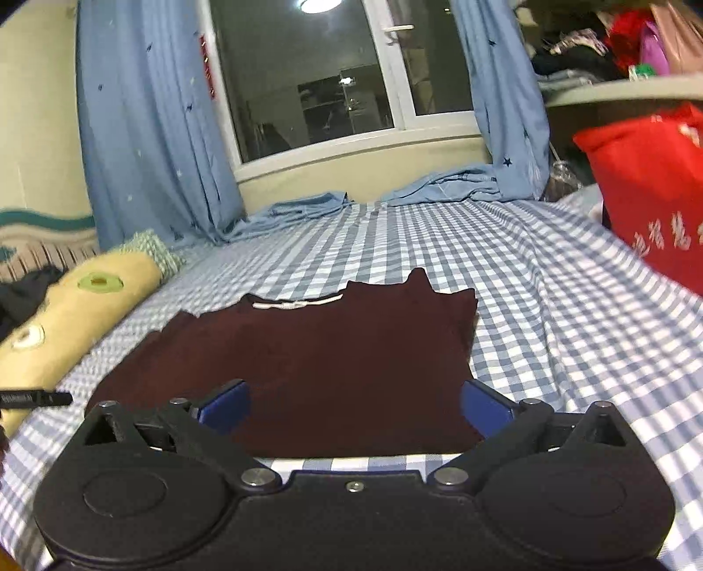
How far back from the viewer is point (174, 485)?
47 millimetres

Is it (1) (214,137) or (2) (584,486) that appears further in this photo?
(1) (214,137)

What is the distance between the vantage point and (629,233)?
0.419 m

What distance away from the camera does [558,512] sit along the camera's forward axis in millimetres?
39

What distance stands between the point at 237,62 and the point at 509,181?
134.5 centimetres

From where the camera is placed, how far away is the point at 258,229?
1261 millimetres

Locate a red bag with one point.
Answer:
[650, 193]

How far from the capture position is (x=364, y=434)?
0.266 meters

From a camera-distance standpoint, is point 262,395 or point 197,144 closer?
point 262,395

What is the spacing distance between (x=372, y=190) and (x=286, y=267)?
0.733 meters

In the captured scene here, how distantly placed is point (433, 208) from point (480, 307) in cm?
66.1

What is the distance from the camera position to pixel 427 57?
112.0cm

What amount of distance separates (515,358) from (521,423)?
28.3 cm

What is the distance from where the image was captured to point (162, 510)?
0.040m

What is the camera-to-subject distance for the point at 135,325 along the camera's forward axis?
0.680 m

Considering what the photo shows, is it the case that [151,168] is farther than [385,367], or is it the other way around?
[151,168]

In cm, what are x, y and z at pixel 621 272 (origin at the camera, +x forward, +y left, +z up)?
(40.3, -43.4, 5.1)

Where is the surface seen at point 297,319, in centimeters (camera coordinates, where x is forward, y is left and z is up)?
(50.8, 9.2, -2.5)
